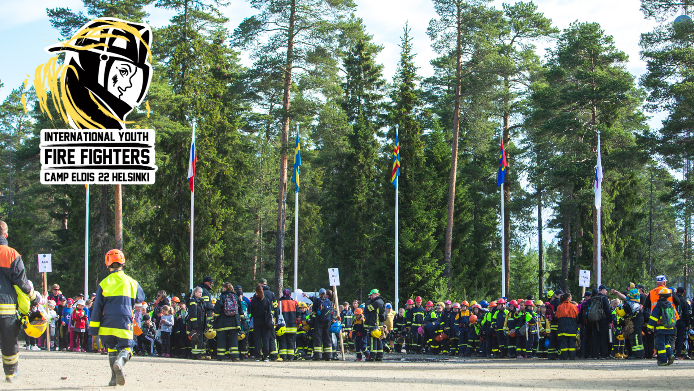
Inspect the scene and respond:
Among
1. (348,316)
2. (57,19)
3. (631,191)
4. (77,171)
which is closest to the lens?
(348,316)

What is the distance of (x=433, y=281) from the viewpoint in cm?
3189

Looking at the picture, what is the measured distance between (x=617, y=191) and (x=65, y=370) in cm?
3427

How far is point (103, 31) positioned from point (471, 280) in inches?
1077

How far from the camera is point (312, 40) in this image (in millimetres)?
32531

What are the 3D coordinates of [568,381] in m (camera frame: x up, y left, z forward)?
(-3.42, -4.09, 11.09)

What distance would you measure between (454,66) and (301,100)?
8.96 meters

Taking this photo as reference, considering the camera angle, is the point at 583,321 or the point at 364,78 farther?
the point at 364,78

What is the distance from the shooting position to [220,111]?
4278 cm

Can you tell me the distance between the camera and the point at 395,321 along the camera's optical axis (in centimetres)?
2202

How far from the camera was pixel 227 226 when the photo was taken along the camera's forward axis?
4022cm

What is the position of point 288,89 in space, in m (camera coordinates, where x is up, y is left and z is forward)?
(5.82, 3.22, 33.00)

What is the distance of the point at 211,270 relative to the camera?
3503cm

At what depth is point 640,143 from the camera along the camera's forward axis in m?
27.7

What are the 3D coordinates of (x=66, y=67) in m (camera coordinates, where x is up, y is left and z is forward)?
(5.00, 10.98, 23.56)

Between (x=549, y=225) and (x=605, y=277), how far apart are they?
2032 cm

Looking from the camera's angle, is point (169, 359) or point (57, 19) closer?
point (169, 359)

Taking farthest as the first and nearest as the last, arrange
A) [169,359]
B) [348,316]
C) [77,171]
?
1. [77,171]
2. [348,316]
3. [169,359]

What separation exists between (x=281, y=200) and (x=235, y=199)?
40.6 feet

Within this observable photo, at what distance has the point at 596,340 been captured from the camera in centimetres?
1683

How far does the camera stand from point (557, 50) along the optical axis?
38250 mm

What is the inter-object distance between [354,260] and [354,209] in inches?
128

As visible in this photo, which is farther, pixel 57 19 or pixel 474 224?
pixel 474 224
